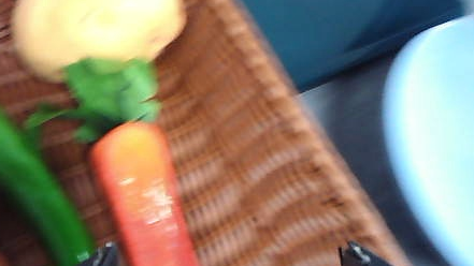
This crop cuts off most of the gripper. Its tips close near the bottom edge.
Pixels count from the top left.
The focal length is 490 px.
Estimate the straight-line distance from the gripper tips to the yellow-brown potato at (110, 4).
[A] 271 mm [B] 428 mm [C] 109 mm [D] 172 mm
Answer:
D
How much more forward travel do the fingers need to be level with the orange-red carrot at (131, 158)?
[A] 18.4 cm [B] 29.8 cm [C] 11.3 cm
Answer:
C
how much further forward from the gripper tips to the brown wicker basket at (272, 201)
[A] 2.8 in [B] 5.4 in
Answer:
B
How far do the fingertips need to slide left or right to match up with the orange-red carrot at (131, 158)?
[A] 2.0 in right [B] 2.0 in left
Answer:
B
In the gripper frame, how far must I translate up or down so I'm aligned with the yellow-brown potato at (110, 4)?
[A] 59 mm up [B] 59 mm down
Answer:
A
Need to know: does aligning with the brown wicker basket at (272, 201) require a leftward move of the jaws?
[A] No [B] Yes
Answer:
A
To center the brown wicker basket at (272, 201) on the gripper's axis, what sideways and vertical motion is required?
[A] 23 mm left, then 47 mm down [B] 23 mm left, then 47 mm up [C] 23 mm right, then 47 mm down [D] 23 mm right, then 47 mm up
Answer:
C
